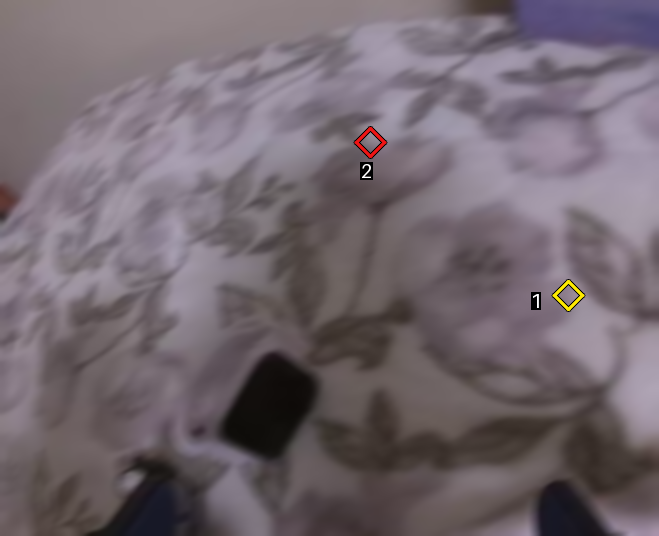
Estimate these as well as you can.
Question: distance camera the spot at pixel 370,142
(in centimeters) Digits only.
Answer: 23.9

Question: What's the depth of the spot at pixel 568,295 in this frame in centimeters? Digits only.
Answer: 15.3

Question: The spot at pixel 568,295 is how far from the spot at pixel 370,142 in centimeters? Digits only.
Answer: 12.8

